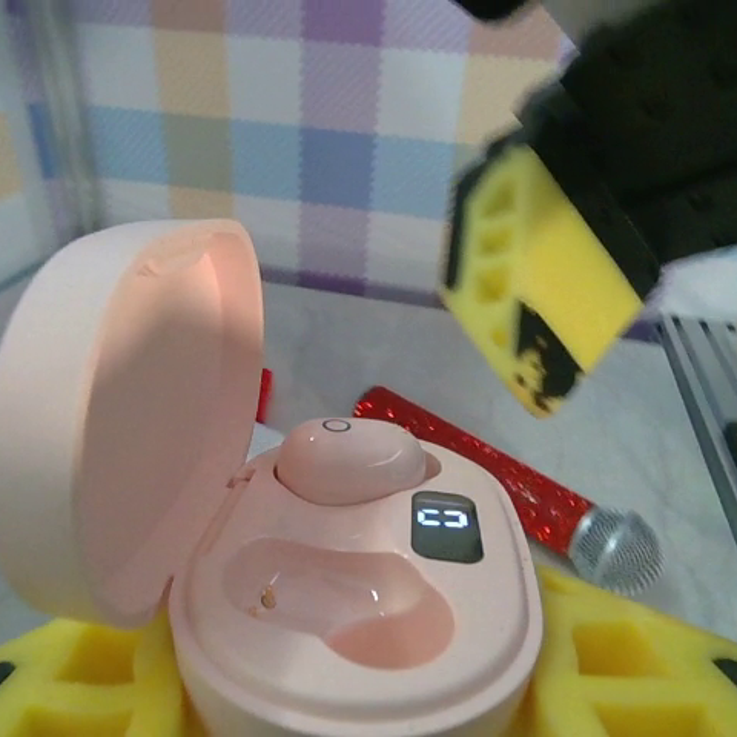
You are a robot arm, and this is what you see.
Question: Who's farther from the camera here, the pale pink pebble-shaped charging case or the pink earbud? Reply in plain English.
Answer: The pink earbud is further.

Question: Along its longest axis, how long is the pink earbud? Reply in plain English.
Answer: It comes to about 0.021 m.

